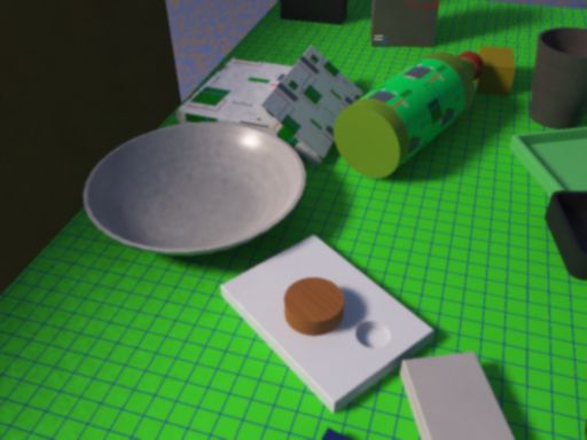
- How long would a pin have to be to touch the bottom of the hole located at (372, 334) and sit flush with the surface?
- 0.7 centimetres
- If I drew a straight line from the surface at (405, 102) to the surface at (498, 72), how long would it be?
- 17.7 centimetres
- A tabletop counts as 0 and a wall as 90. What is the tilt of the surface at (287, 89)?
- 38 degrees
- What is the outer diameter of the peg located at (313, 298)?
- 3.7 centimetres
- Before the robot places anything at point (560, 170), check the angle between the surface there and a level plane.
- 0 degrees
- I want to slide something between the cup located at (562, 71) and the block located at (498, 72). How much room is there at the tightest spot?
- 2.6 centimetres
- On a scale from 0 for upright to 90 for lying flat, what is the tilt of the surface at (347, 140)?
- 0 degrees
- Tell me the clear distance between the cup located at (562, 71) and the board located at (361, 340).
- 27.5 centimetres
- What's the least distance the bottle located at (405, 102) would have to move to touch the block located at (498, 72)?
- 1.0 centimetres
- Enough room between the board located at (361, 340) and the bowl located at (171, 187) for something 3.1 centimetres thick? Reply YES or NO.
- NO
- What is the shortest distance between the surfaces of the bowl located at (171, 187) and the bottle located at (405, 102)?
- 4.3 centimetres
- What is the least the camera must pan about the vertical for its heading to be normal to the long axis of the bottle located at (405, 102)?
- 50 degrees
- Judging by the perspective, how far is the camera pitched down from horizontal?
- 40 degrees
